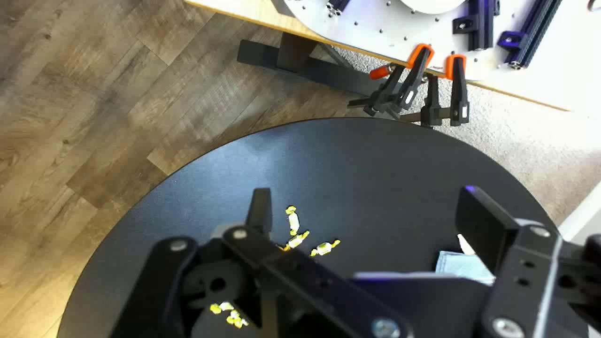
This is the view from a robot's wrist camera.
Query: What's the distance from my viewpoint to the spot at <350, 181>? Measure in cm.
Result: 61.5
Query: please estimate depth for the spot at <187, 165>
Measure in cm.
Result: 57.9
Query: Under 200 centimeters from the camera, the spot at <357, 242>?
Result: Yes
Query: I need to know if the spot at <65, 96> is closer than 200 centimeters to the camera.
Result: Yes
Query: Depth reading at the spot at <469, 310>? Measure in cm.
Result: 8.5
